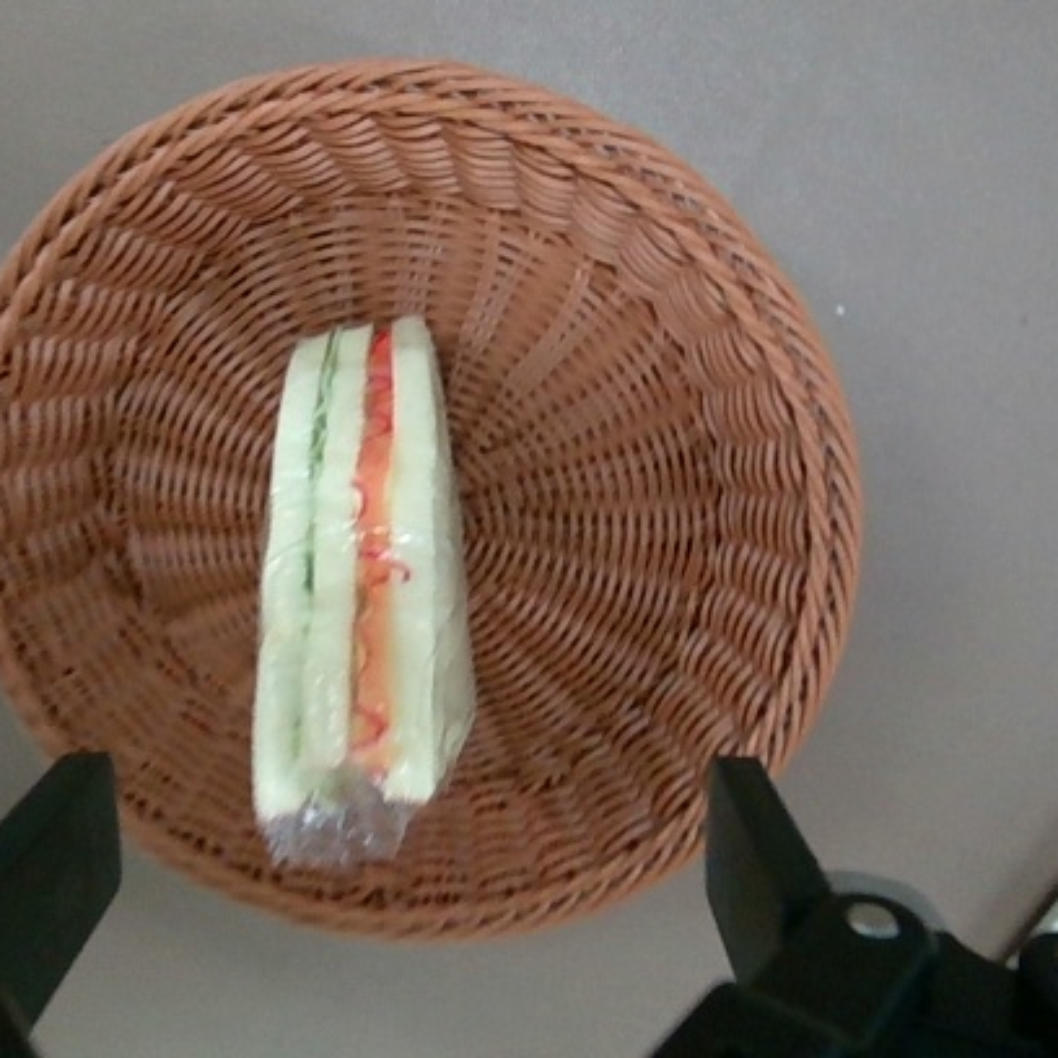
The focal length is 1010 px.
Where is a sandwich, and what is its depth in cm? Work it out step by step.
Position in the image: (356, 595)
Edges: (364, 325), (364, 859)
Apparent span = 859 − 325 = 534 px
True span ≈ 15.6 cm
Depth = focal length × true span ÷ apparent span = 1010 × 15.6 ÷ 534 = 29.5 cm
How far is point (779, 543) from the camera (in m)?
0.32
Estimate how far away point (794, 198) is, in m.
0.33
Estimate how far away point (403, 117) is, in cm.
28.8
